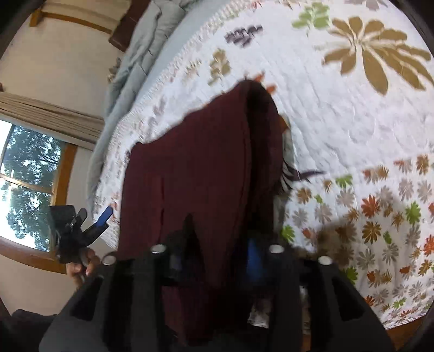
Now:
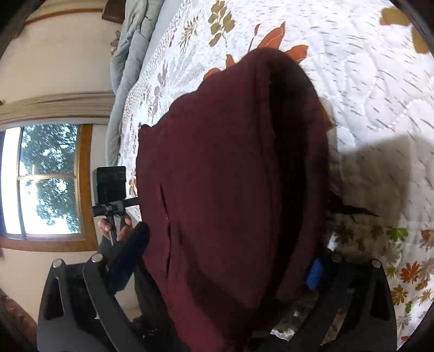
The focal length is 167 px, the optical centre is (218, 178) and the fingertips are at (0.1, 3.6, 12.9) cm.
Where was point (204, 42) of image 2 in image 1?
[204, 82]
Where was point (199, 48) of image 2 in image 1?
[199, 86]
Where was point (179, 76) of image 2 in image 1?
[179, 107]
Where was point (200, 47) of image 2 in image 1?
[200, 85]
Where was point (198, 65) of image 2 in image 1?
[197, 99]
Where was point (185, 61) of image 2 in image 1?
[186, 96]
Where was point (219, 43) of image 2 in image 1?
[216, 83]
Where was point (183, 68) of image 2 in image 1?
[183, 101]
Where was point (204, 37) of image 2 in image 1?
[204, 78]
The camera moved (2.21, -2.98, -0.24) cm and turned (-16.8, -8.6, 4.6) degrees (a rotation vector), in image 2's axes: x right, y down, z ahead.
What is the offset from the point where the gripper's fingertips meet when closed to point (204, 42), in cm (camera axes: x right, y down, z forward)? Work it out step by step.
In image 1: (204, 82)
Lens distortion: too large to triangulate
Depth by eye ~ 17.0 cm
Right of the camera ~ -1.9 cm
Down from the camera ~ -18.5 cm
From the fingertips = (right, down, depth) - fingertips = (-1.9, -18.5, 17.0) - (0.1, 3.6, 12.9) = (-2.0, -22.1, 4.1) cm
Between the fingers? no
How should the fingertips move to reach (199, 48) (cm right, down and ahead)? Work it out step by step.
In image 1: (199, 86)
Lens distortion: too large to triangulate
Depth by eye ~ 18.2 cm
Right of the camera ~ -2.7 cm
Down from the camera ~ -18.4 cm
From the fingertips = (right, down, depth) - fingertips = (-2.7, -18.4, 18.2) - (0.1, 3.6, 12.9) = (-2.8, -22.0, 5.3) cm
Between the fingers? no
